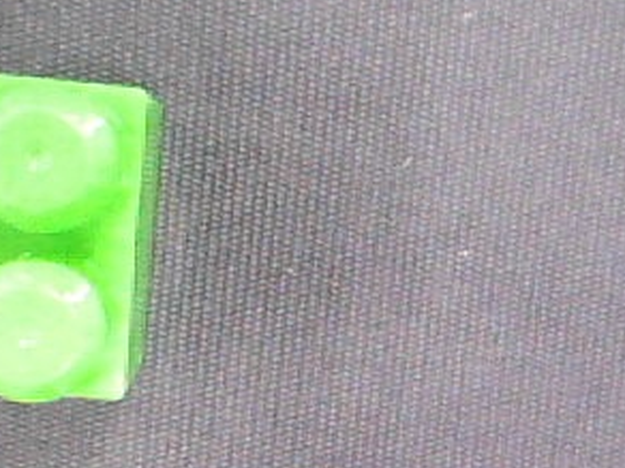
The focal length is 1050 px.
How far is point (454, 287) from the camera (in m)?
0.247
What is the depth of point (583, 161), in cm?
24.5
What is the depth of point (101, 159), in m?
0.196
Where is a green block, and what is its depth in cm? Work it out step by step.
Location: (65, 157)
Endpoints: (46, 400), (69, 82)
Apparent size = √((69 - 46)² + (400 - 82)²) = 319 px
True size ≈ 5.9 cm
Distance from the camera = focal length × true size / apparent size = 1050 × 5.9 / 319 = 19.4 cm
